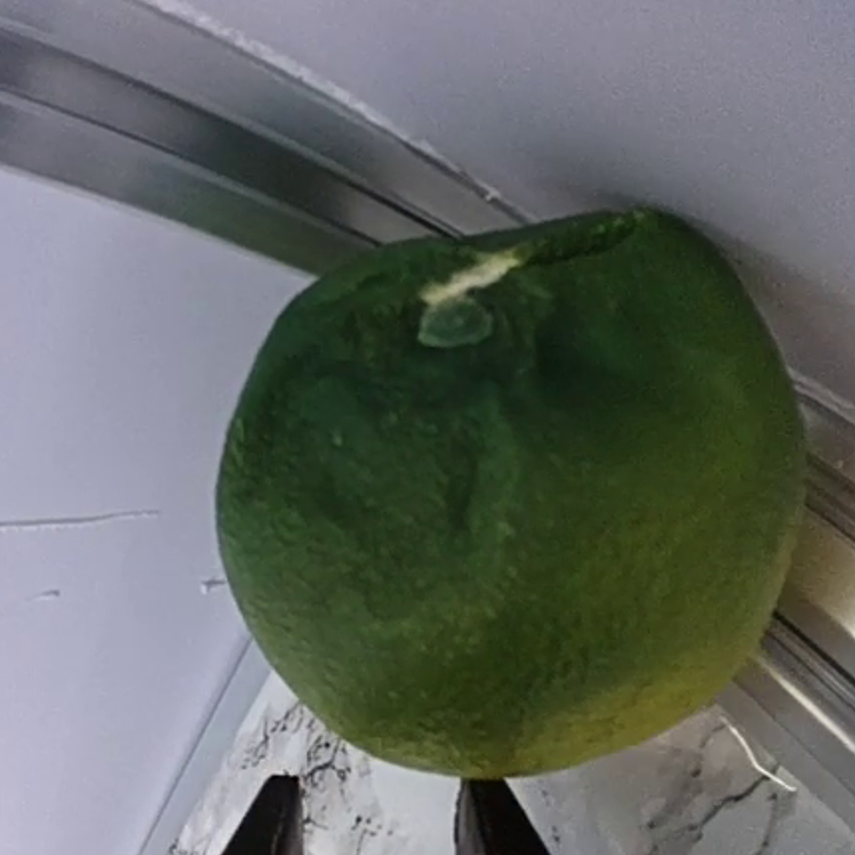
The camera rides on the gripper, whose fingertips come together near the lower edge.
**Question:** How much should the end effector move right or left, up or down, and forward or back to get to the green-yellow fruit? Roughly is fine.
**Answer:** Right: 14 millimetres; up: 57 millimetres; back: 5 millimetres

